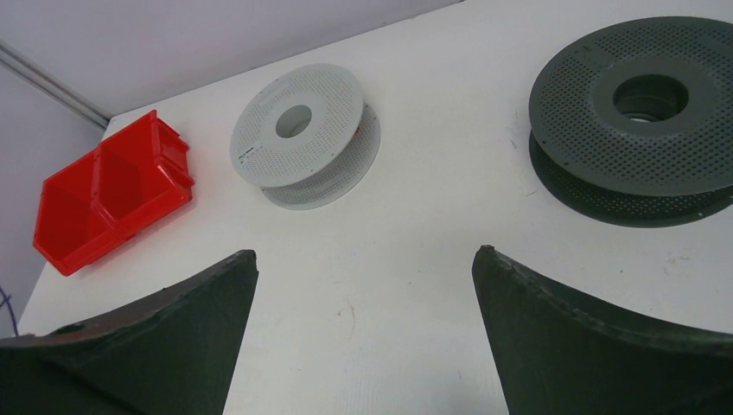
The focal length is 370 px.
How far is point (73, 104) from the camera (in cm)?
80.2
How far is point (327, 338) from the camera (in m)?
0.408
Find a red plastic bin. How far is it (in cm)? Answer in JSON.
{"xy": [123, 186], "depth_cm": 61.5}
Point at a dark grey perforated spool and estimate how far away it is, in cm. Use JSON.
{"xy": [619, 73], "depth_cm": 34.6}
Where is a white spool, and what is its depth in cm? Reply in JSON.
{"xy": [303, 147], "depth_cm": 45.9}
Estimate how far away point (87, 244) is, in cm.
56.5
